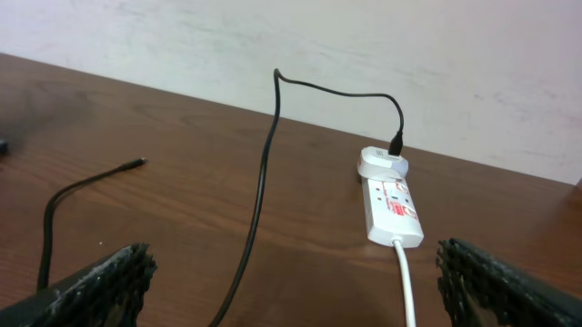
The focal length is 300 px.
[request] Is the spot at (x=507, y=47) less than 90cm out from the lens?
[reply] yes
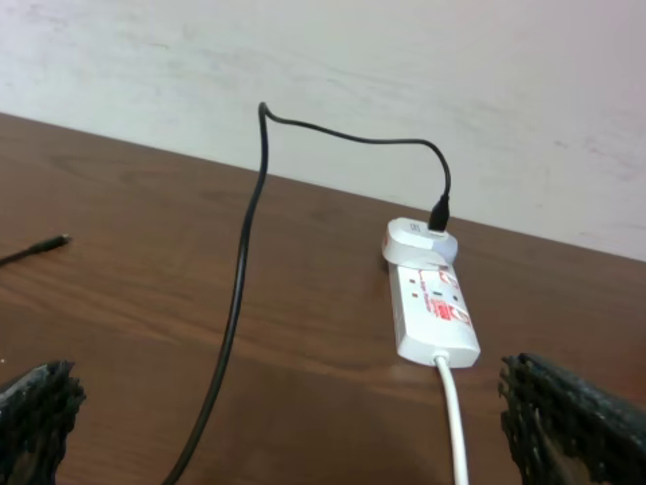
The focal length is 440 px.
[request] Is the spot at (x=284, y=429) less than 20cm out from the lens?
[reply] no
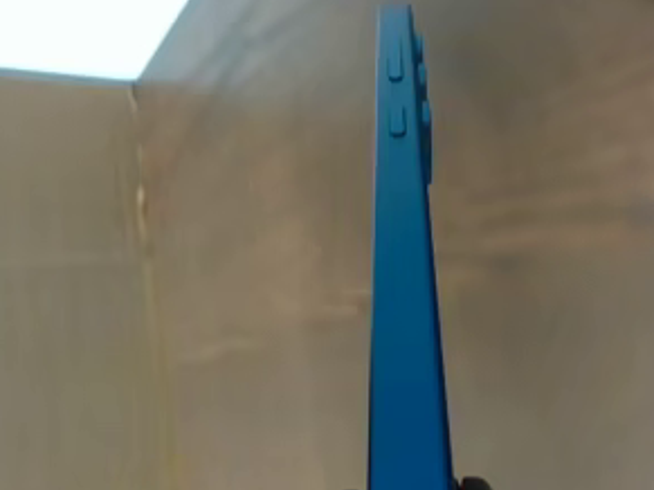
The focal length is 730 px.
[request] Is the spot at (x=68, y=48) less than 200cm out from the lens?
[reply] yes
